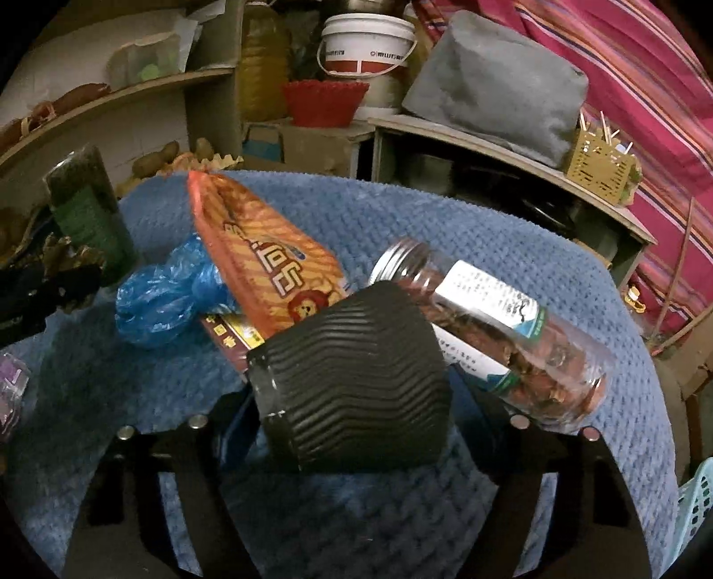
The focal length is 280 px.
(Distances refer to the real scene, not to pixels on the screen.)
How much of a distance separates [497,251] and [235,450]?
0.858 feet

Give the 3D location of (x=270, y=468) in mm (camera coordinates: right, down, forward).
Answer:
(-41, 84, 106)

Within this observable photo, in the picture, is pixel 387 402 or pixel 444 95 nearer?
pixel 387 402

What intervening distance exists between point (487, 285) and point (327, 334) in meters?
0.087

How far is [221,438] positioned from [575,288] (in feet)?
0.997

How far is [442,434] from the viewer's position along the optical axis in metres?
0.097

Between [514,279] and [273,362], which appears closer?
[273,362]

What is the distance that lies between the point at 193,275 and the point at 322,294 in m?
0.071

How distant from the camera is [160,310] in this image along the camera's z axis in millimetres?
126

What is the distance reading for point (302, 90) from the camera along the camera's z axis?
1.743 ft

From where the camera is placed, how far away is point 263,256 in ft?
0.417

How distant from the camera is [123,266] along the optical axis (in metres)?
0.167

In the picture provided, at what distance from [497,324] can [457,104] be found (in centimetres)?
73.1

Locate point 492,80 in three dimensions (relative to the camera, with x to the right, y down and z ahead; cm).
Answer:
(32.4, -51.0, 45.0)

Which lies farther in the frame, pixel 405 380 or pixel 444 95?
pixel 444 95

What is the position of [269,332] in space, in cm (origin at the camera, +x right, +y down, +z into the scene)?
(-4.2, 1.9, 12.5)

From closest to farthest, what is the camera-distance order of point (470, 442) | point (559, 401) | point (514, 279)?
1. point (470, 442)
2. point (559, 401)
3. point (514, 279)

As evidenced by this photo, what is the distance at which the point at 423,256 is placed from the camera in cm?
14.7

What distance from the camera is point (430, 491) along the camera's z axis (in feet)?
0.336

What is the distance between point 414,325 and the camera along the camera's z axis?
0.355 feet

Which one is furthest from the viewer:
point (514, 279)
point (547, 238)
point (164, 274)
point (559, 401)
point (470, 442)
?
point (547, 238)

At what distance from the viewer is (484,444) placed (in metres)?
0.069

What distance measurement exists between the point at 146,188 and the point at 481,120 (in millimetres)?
741
